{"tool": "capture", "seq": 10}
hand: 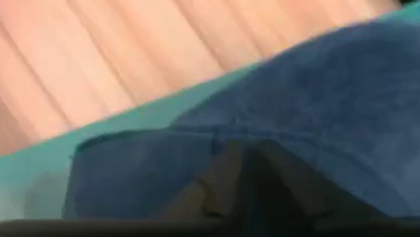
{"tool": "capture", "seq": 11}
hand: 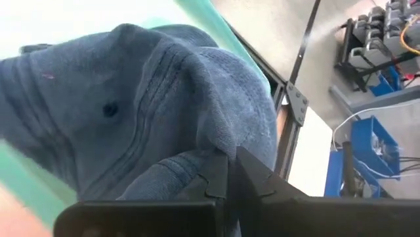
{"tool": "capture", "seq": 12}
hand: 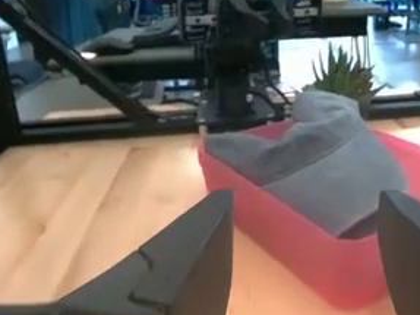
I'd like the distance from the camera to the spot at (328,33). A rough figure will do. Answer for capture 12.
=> It's roughly 41 inches from the lens.
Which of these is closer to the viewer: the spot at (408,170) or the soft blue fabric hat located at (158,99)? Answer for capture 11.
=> The soft blue fabric hat located at (158,99), by the look of it.
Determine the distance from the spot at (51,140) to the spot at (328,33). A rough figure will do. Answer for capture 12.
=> Roughly 25 inches in a straight line.
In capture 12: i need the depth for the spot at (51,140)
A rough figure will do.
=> The spot at (51,140) sits about 31 inches away.
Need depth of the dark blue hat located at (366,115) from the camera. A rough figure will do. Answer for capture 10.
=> It's about 5 inches away.
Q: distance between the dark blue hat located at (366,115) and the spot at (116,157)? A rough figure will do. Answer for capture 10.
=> It's about 4 inches.
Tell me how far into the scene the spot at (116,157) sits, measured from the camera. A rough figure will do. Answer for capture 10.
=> Roughly 5 inches from the viewpoint.
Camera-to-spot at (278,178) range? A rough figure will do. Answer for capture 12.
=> 17 inches.
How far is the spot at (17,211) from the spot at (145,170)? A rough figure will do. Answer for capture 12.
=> 6 inches
